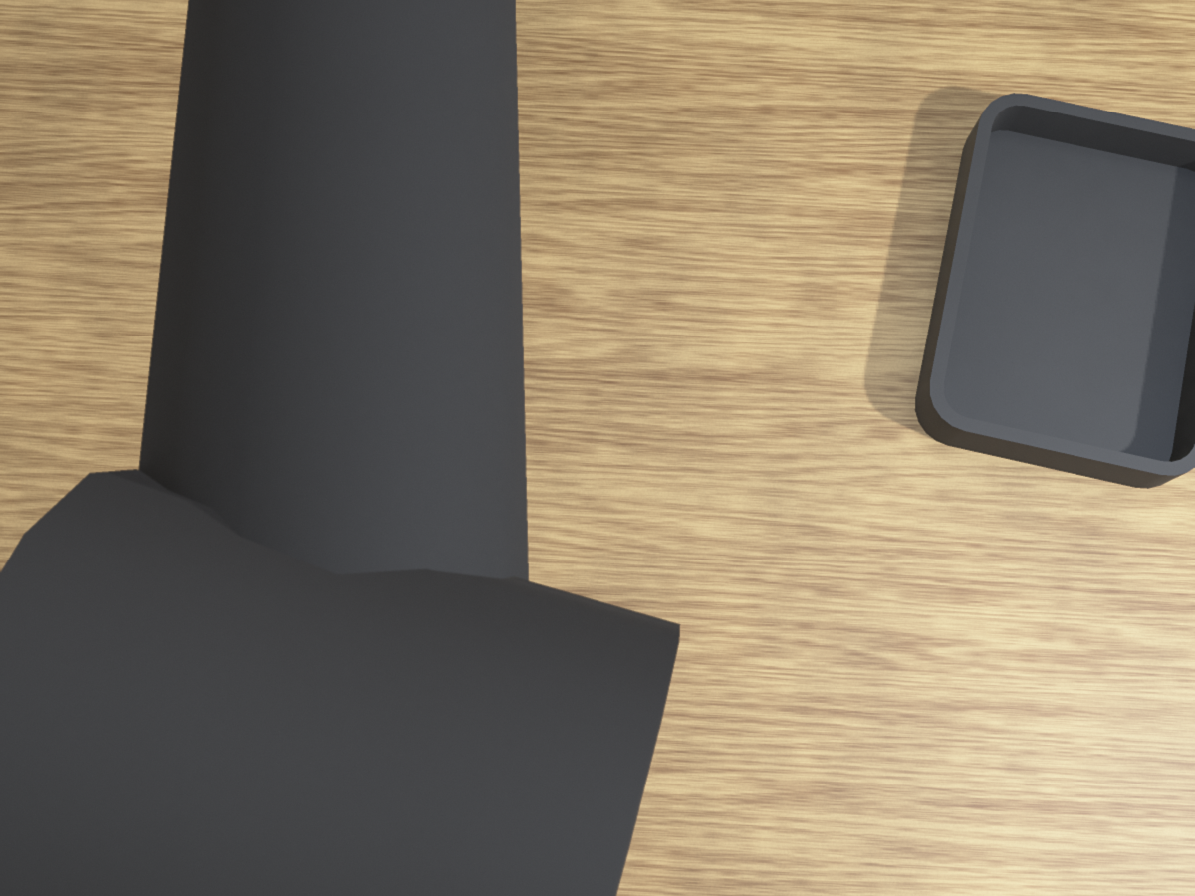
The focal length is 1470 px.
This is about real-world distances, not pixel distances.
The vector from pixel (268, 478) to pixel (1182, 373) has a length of 53.2 cm.
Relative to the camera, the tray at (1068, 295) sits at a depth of 63.9 cm.
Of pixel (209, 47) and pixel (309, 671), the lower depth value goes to pixel (309, 671).
